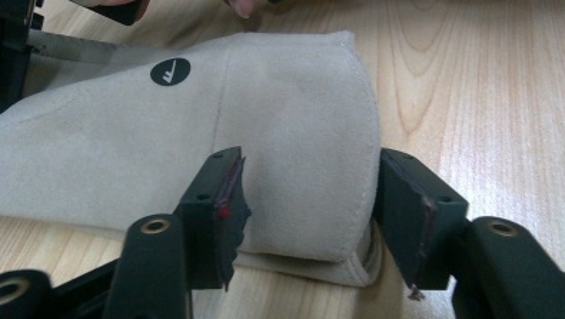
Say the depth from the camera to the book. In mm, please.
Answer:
I don't see the book anywhere in the frame.
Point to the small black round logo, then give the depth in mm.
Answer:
<170, 70>, 104 mm
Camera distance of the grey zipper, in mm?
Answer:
I can't spot any grey zipper.
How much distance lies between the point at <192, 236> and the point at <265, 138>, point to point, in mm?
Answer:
The distance is about 37 mm.
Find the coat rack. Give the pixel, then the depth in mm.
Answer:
I can't see the coat rack here.
